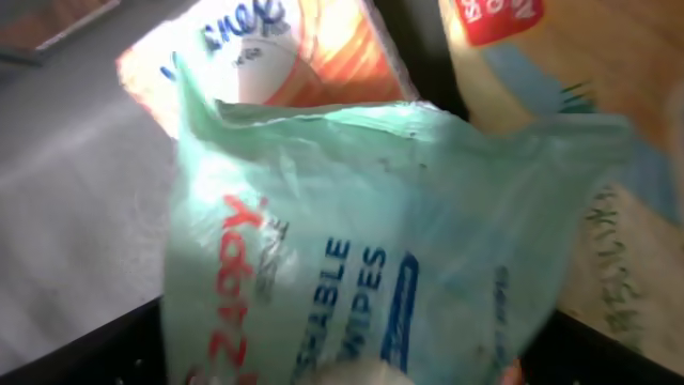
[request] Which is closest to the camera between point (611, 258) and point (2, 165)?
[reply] Between point (611, 258) and point (2, 165), the lens is nearest to point (611, 258).
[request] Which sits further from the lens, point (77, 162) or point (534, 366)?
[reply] Comparing point (534, 366) with point (77, 162), the object at greater depth is point (77, 162).
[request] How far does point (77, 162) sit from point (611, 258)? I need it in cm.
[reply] Measured point to point, point (611, 258) and point (77, 162) are 17.8 centimetres apart.
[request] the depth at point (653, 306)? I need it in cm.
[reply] From the viewpoint of this photo, point (653, 306) is 8.0 centimetres away.
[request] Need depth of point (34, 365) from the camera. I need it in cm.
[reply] The range from the camera to point (34, 365) is 6.2 centimetres.
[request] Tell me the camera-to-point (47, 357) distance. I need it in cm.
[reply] Point (47, 357) appears at a camera distance of 6.5 centimetres.
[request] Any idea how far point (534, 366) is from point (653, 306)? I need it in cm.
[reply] The distance separating point (534, 366) and point (653, 306) is roughly 3.1 centimetres.
